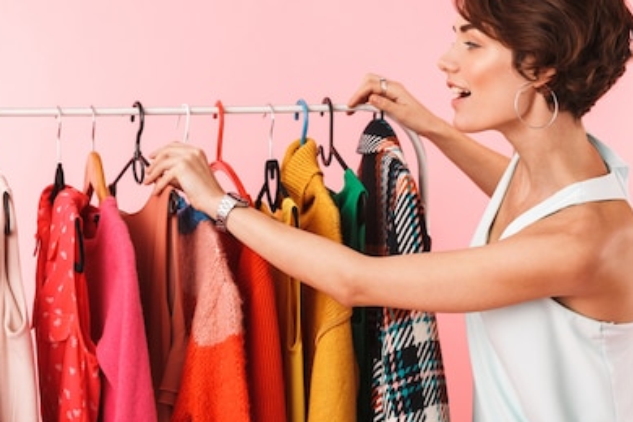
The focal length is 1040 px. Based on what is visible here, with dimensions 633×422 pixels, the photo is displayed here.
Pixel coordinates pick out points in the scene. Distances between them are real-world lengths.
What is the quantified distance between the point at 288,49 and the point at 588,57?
1.47 metres

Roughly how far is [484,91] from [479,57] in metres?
0.06

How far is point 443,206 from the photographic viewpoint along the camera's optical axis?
3287mm

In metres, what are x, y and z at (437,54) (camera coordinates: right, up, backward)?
(0.38, 0.49, -3.27)

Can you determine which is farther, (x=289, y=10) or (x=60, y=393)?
(x=289, y=10)

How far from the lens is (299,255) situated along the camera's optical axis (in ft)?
5.61

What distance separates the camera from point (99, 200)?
6.04 feet

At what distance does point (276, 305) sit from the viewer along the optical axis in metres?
1.90

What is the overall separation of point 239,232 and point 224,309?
5.2 inches

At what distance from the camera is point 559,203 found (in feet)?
5.99

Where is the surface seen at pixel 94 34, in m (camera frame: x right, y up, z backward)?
(-0.66, 0.52, -3.08)

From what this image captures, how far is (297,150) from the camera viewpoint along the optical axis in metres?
1.94

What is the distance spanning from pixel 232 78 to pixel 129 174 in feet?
1.39

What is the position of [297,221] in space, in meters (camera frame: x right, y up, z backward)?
(-0.03, -0.02, -1.85)

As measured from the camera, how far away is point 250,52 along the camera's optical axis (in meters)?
3.14

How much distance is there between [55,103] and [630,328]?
189 centimetres

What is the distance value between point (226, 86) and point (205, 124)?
14 centimetres

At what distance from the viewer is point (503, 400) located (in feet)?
6.21

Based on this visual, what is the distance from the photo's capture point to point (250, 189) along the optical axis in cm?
317

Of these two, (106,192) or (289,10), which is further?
(289,10)

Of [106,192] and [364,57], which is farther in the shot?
[364,57]
